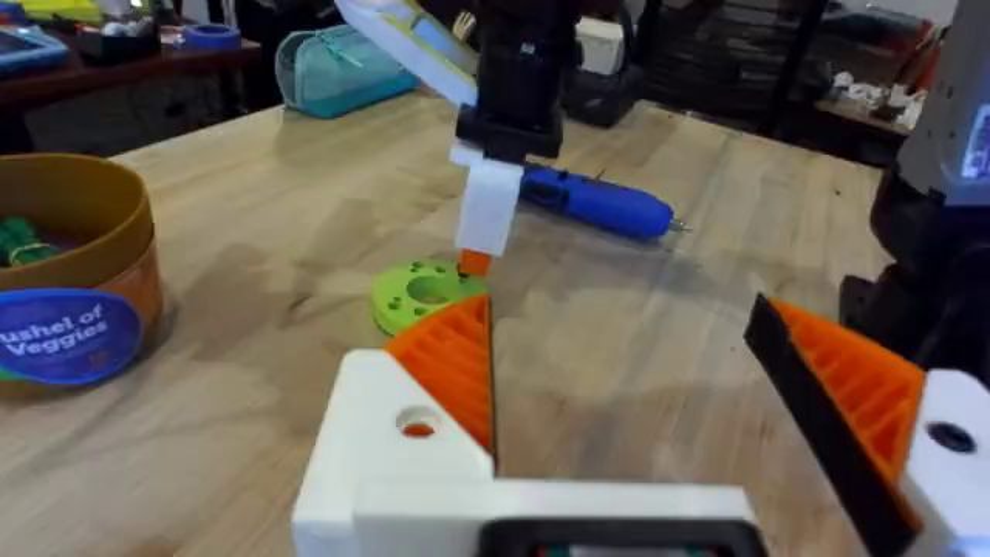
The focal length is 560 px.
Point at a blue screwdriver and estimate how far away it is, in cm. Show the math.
Location: (610, 206)
Edges: (598, 227), (612, 183)
Size in the image = sqrt((612 - 598)^2 + (227 - 183)^2) = 46 px
Real size ≈ 4.6 cm
Distance from the camera = focal length * real size / size in the image = 560 * 4.6 / 46 = 56.0 cm
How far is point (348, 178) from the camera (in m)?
0.602
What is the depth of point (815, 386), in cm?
13.4
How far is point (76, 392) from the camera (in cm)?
33.6
